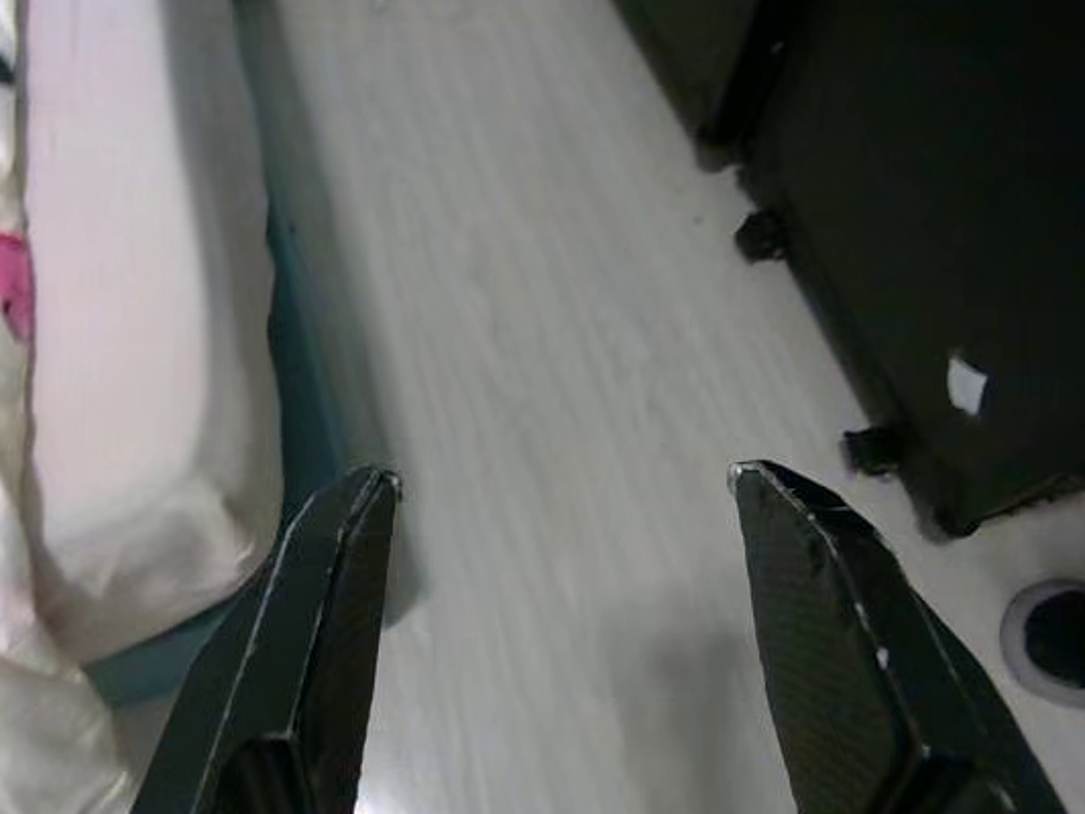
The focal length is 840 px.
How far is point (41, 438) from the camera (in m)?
0.42
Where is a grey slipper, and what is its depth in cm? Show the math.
Position in the image: (1075, 640)
Edge pixels: (1074, 583), (1074, 705)
Span in the image = 705 - 583 = 122 px
True span ≈ 10.7 cm
Distance from the camera = focal length × true span / span in the image = 840 × 10.7 / 122 = 73.7 cm
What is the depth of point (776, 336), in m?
0.89
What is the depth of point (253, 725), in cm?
6.6
